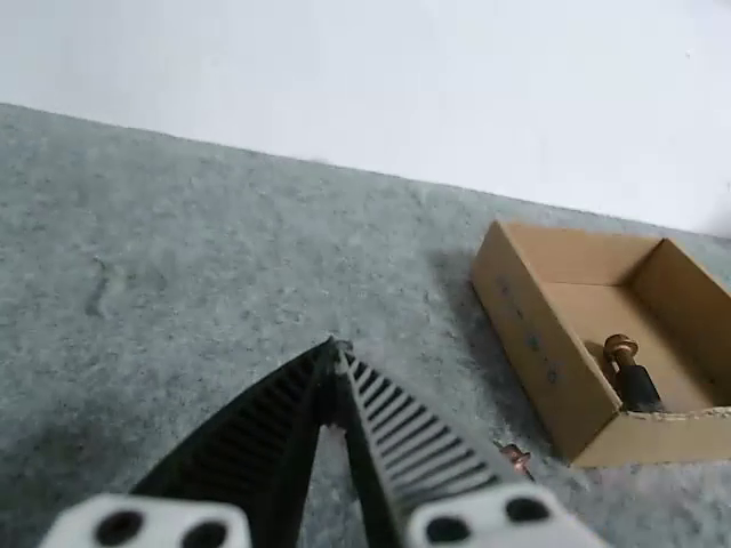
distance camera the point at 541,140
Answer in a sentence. The camera's distance to the point at 541,140 comes out to 46.1 cm.
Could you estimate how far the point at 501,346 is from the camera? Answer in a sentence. Measured from the camera, the point at 501,346 is 31.7 cm away.
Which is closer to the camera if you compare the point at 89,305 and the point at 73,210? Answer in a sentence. The nearer to the camera, of the point at 89,305 and the point at 73,210, is the point at 89,305.
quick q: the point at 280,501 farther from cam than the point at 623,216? no
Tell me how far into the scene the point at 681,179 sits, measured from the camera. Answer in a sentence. The estimated depth of the point at 681,179 from the camera is 49.3 cm.
